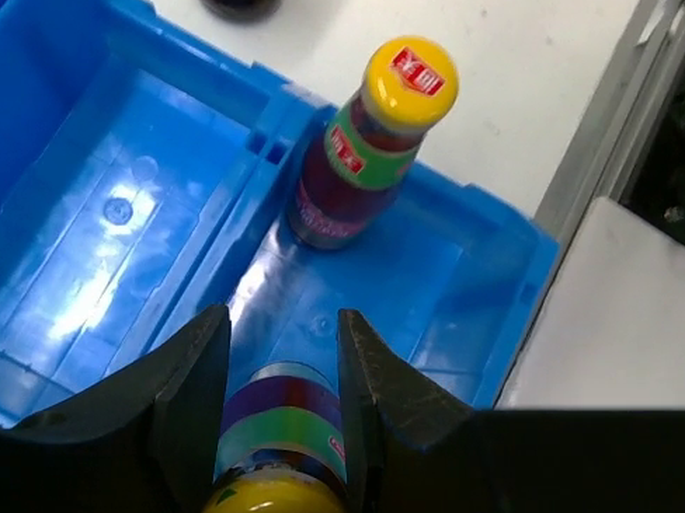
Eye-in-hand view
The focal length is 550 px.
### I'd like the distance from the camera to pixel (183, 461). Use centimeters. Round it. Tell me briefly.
Pixel (183, 461) is at a depth of 10 cm.

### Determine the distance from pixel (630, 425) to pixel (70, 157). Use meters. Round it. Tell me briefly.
A string stretched from pixel (630, 425) to pixel (70, 157) would measure 0.38 m.

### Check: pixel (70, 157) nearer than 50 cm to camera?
yes

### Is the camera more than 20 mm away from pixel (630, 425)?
yes

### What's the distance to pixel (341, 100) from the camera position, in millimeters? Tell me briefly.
The range from the camera to pixel (341, 100) is 394 mm.

